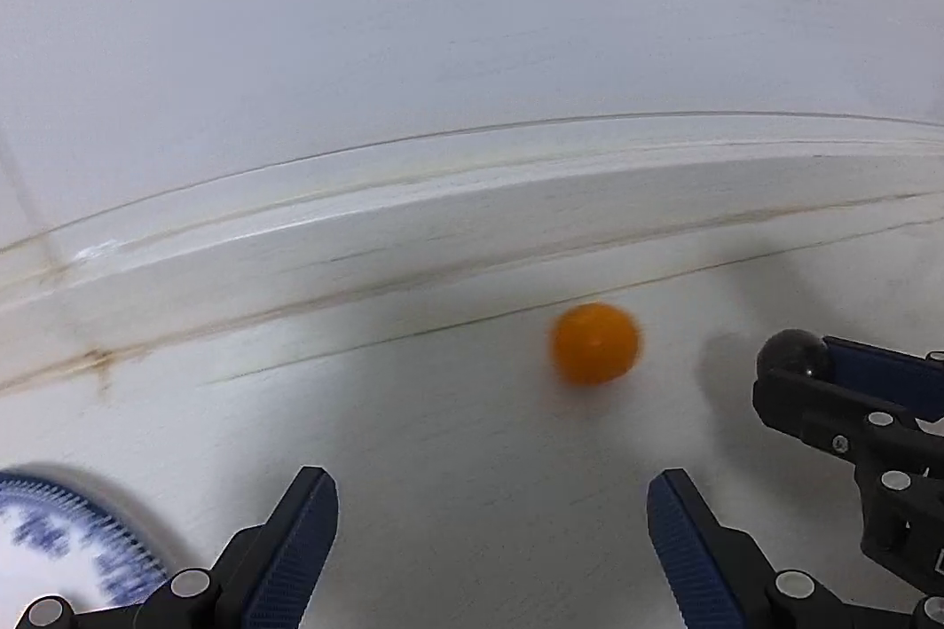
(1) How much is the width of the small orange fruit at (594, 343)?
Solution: 33 mm.
